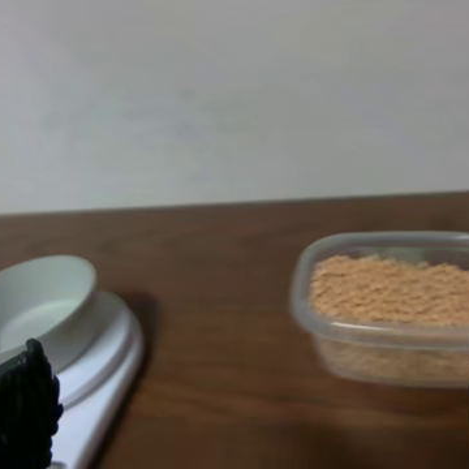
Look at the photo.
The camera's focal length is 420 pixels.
**Question:** Please estimate how far the white scale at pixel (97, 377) lies ahead of the gripper tips along its pointing axis.
**Answer:** 170 mm

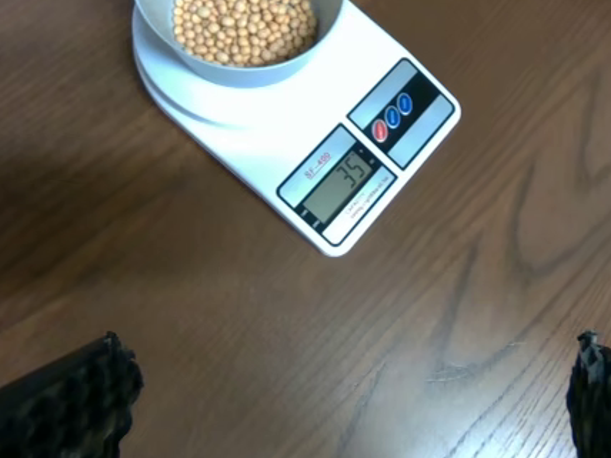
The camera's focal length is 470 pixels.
**Question:** Please estimate how far the scale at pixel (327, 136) lies ahead of the gripper tips along its pointing axis.
**Answer:** 233 mm

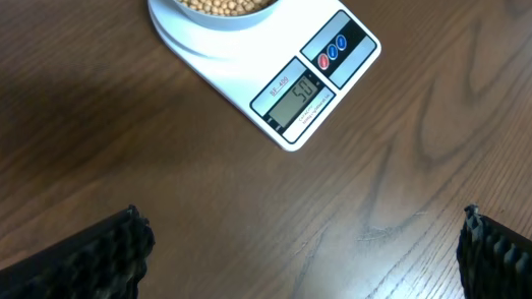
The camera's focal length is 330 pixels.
**Question:** Please estimate how far the white scale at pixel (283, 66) lies ahead of the gripper tips along its pointing axis.
**Answer:** 231 mm

